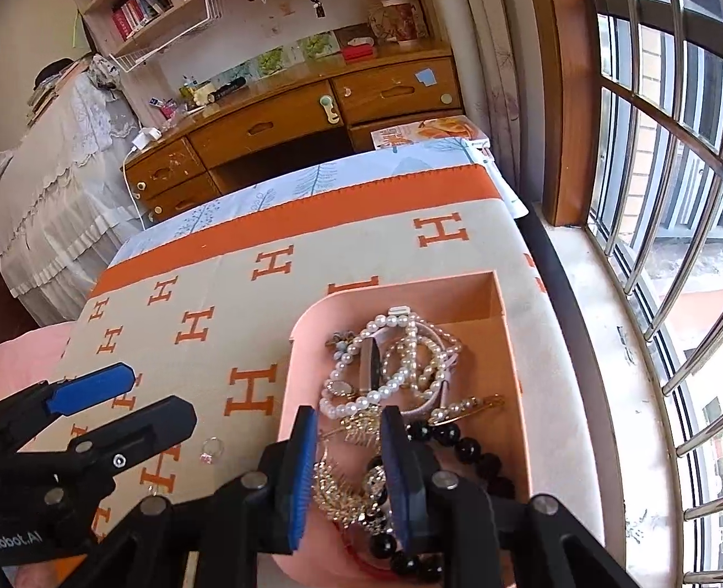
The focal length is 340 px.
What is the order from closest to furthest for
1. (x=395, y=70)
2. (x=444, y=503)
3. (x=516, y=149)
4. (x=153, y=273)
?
(x=444, y=503) → (x=153, y=273) → (x=395, y=70) → (x=516, y=149)

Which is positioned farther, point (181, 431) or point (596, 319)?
point (596, 319)

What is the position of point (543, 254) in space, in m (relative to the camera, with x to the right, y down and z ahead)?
(0.490, -0.117, 0.812)

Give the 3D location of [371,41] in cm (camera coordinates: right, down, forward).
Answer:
(4.7, -93.8, 99.1)

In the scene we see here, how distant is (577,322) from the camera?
616 mm

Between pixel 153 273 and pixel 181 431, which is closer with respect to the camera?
pixel 181 431

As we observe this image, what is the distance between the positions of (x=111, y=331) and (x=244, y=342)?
0.846 feet

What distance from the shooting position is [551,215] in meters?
0.754

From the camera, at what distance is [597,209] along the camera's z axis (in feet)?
2.213

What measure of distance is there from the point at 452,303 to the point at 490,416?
0.259 feet

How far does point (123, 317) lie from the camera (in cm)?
38.4

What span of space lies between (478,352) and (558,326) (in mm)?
67

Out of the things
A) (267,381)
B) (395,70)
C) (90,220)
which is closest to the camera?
(267,381)

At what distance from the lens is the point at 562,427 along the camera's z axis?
0.547 ft

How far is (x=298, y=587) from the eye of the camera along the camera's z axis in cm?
14.1

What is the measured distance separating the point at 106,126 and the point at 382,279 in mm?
1400

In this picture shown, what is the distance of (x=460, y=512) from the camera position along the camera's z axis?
0.202ft

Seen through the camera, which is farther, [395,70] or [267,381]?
[395,70]

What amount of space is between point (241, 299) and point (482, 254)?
0.764ft

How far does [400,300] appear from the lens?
8.75 inches

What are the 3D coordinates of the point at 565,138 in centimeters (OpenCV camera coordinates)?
(44.2, -34.8, 58.1)

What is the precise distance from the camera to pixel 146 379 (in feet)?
0.953

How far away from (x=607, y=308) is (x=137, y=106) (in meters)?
1.709
